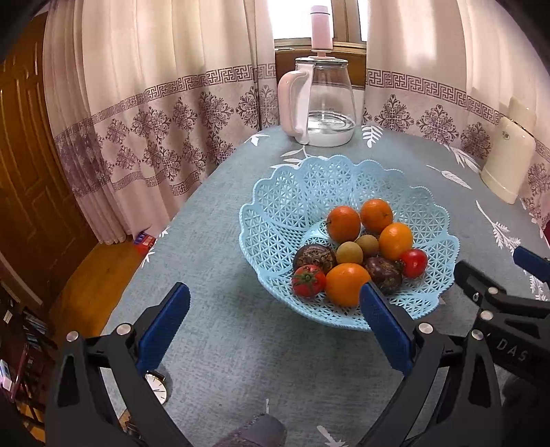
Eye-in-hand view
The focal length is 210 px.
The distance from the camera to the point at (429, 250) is 17.2 cm.
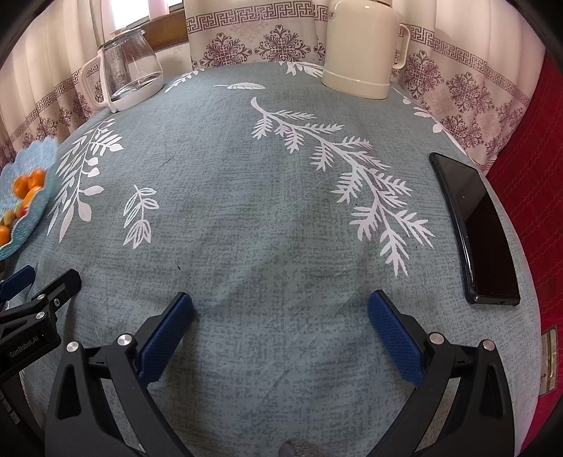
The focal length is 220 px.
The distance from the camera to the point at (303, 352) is 9.3 cm.
